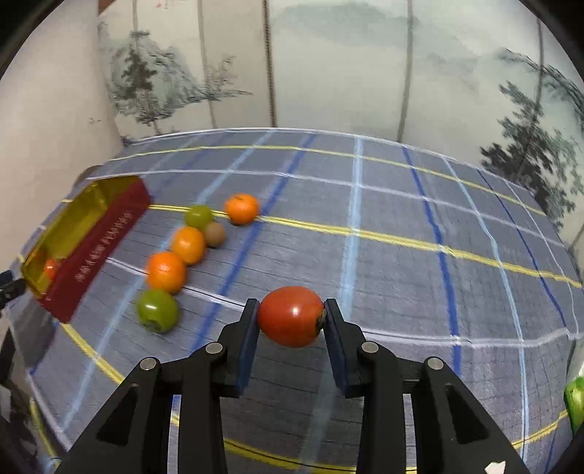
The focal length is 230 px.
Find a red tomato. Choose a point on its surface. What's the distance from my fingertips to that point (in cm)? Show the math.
Where the fingertips would meet: pixel (291, 309), depth ≈ 12.9 cm
Red tomato: pixel (291, 316), depth ≈ 9.8 cm
Ahead = object depth − fingertip depth = 9.8 − 12.9 = -3.1 cm
Right of the fingertips ≈ 0.0 cm
Down from the fingertips ≈ -0.5 cm
Straight-line distance = √(ahead² + right² + down²) = √((-3.1)² + 0.0² + (-0.5)²) = 3.1 cm
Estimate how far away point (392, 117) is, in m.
0.65
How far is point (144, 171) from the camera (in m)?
0.40
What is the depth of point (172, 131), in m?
1.17
